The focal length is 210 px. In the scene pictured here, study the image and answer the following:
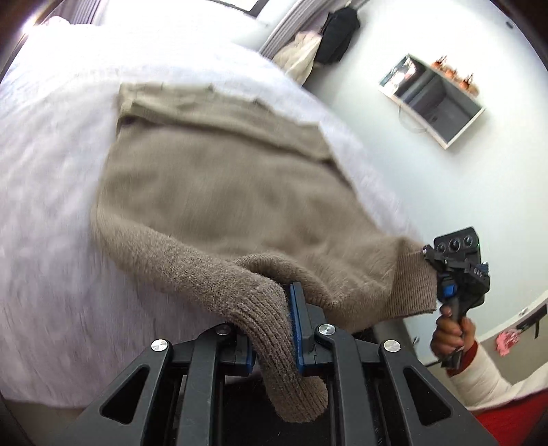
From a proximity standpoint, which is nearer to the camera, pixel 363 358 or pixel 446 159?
pixel 363 358

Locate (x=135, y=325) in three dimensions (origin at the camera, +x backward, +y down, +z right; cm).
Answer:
(-11.8, 6.5, -10.1)

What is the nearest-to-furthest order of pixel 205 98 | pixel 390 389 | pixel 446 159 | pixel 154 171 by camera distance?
pixel 390 389 < pixel 154 171 < pixel 205 98 < pixel 446 159

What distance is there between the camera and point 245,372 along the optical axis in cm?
6.2

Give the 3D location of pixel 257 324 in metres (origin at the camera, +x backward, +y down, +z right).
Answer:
(-0.077, 0.035, -0.007)

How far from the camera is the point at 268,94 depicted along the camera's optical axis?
53.8 cm

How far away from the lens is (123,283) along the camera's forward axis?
125 mm

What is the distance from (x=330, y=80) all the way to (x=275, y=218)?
192.9 centimetres

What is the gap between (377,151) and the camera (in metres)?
1.302

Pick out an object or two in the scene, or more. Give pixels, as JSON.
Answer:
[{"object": "beige knitted sweater", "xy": [219, 192]}, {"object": "white bed", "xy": [51, 205]}, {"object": "mounted shelf box", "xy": [435, 99]}]

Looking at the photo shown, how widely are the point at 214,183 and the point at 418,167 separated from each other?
4.538 ft

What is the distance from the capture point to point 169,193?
0.172m

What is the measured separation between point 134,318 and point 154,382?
0.102m

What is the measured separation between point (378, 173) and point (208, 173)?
540 mm

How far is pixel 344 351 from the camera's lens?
62 mm

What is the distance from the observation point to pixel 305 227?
0.240 metres

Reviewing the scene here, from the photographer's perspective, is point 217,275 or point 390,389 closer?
point 390,389

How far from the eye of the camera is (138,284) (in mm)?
132
